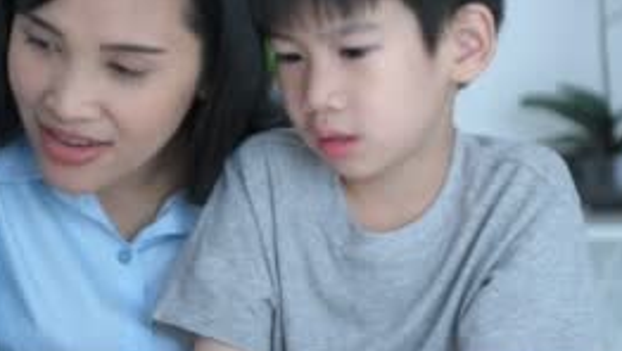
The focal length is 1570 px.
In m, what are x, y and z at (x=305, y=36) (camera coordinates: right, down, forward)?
(0.00, -0.11, 1.25)

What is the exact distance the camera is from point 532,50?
333 cm

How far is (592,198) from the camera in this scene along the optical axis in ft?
9.71

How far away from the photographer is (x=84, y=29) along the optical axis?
49.2 inches

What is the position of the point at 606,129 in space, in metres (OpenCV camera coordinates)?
(0.56, -0.09, 3.05)

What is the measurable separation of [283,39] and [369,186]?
5.9 inches

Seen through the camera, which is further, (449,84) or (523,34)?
(523,34)

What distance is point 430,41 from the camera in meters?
1.27

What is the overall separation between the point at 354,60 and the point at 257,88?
0.17 metres

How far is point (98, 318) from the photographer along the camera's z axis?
4.51ft

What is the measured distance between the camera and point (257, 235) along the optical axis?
4.22 feet

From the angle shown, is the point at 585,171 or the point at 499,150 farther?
the point at 585,171

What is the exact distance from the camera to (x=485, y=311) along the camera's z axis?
1.24 metres

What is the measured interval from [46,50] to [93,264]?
0.22m

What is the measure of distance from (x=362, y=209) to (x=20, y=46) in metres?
0.31

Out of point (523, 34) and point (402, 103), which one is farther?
point (523, 34)

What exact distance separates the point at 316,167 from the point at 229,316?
157mm

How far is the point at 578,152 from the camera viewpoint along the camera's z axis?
3036 millimetres

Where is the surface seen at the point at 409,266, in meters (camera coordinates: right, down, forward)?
(0.08, 0.07, 1.28)

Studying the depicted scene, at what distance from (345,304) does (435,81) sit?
20 centimetres

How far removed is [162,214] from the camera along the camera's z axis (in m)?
1.39
